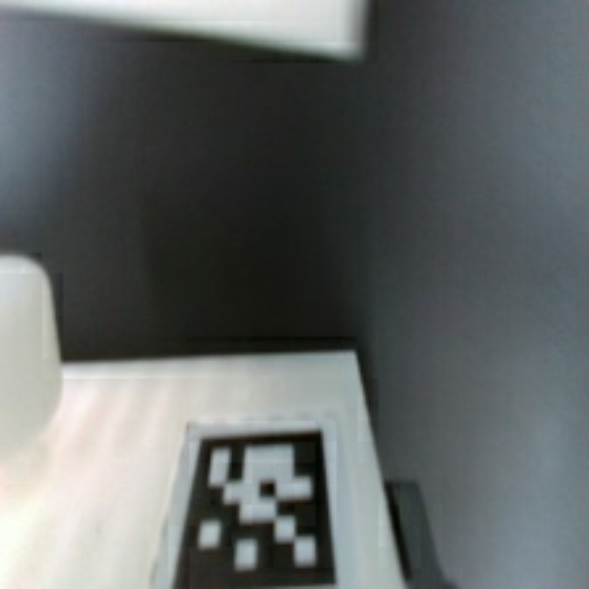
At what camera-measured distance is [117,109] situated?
0.252 feet

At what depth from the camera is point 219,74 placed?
0.076 meters

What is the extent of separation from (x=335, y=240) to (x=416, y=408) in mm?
28

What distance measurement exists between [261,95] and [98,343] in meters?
0.044

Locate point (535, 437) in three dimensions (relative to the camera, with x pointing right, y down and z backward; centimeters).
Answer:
(5.1, 1.8, -9.0)

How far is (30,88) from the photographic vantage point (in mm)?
76

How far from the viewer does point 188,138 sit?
0.255 ft

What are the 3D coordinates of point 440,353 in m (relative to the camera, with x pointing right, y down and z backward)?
(0.029, 0.007, -0.086)

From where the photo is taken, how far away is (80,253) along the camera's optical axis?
0.082 meters

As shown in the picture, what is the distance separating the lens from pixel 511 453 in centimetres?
9.1

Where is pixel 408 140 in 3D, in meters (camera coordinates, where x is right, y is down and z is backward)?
(0.021, -0.016, -0.078)

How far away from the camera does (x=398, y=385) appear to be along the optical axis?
0.088m

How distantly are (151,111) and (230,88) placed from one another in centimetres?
1.5

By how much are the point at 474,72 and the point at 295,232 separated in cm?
3.6

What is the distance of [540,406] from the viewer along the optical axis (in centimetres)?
8.8

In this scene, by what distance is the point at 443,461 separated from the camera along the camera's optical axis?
91 mm
